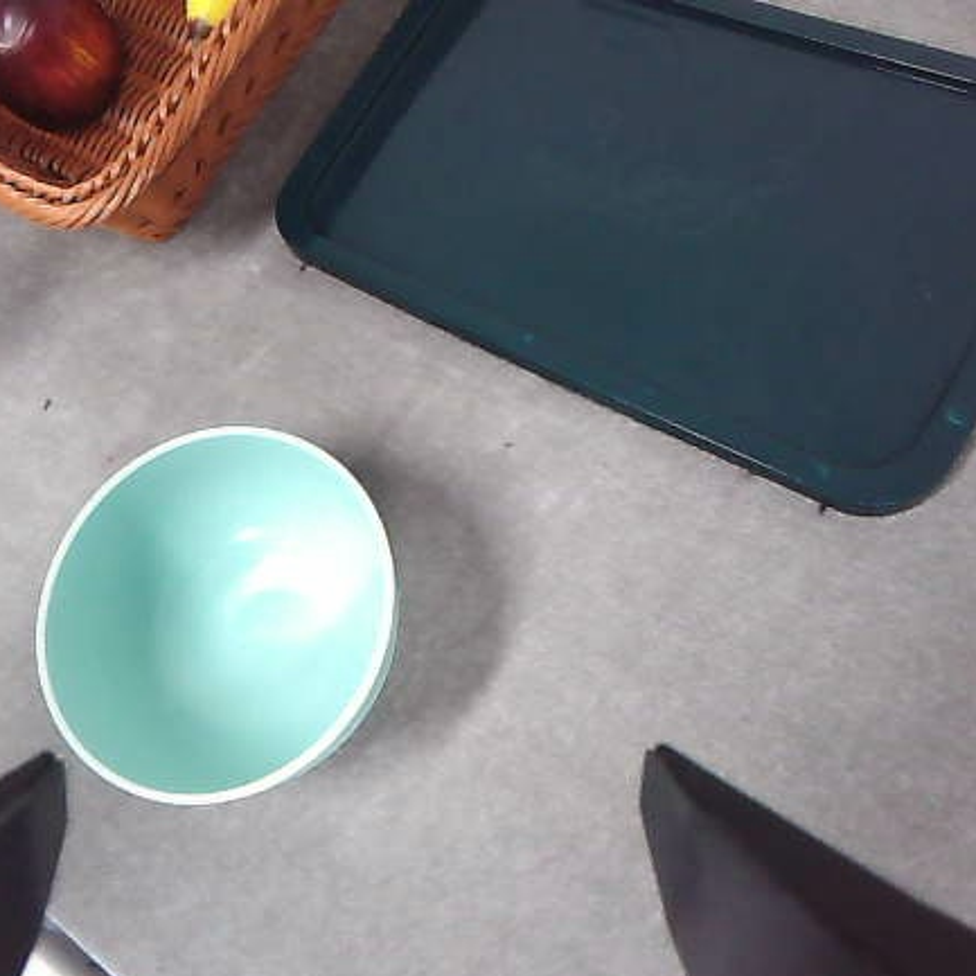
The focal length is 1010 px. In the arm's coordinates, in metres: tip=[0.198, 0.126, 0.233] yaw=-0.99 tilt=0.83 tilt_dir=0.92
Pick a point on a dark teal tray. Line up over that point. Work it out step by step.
Dark teal tray: pixel (697, 203)
Spot straight below the gripper: (587, 898)
Gap right in the picture: about 0.059 m
Gap up in the picture: about 0.233 m
Picture right, in the arm's axes = (cos(yaw), sin(yaw)) = (cos(-0.99), sin(-0.99)) = (0.549, -0.836)
Picture up, in the arm's axes = (-sin(yaw), cos(yaw)) = (0.836, 0.549)
Move = gap right * picture right + gap up * picture up = 0.059 * (0.549, -0.836) + 0.233 * (0.836, 0.549) = (0.227, 0.079) m
New position = tip + move = (0.198, 0.126) + (0.227, 0.079) = (0.425, 0.205) m
Distance to move = sqrt(0.227^2 + 0.079^2) = 0.240 m
Already lined up (within 0.02 m)? 0.240 >= 0.02, so no
